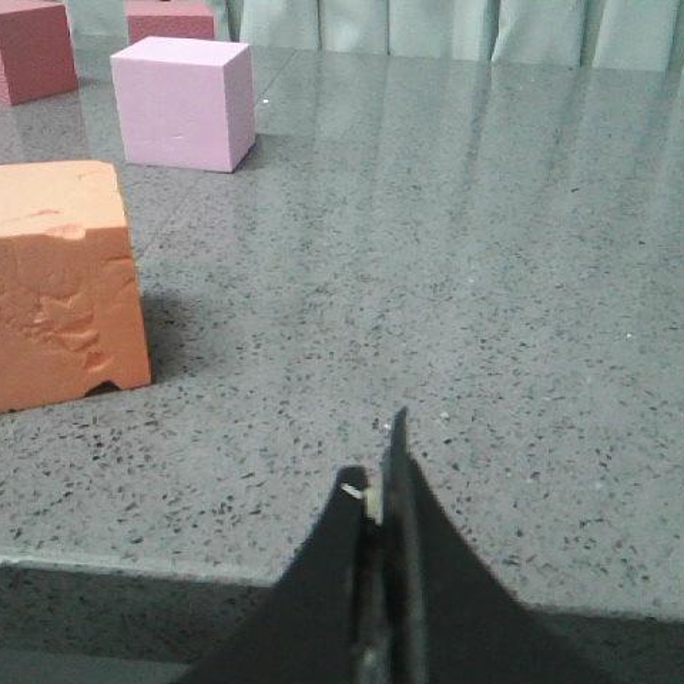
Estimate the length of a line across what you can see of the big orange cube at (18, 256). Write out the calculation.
True span ≈ 8.0 cm
Edge pixels: (6, 166), (38, 403)
Span in pixels = √((38 - 6)² + (403 - 166)²) = 239 px
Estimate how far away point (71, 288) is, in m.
0.208
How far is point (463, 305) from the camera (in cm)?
29.3
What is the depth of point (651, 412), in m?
0.238
